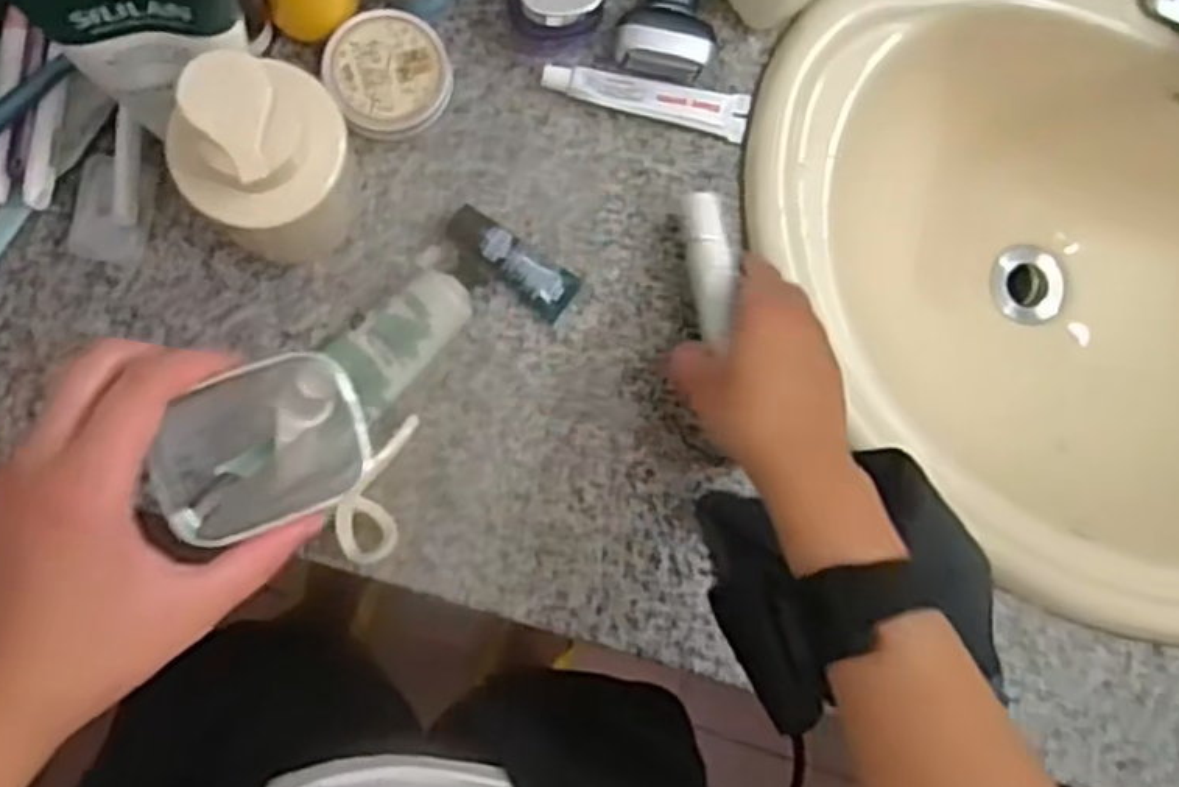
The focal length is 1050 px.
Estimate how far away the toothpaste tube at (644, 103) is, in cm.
61.9
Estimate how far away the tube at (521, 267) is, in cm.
59.4
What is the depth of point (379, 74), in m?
0.572
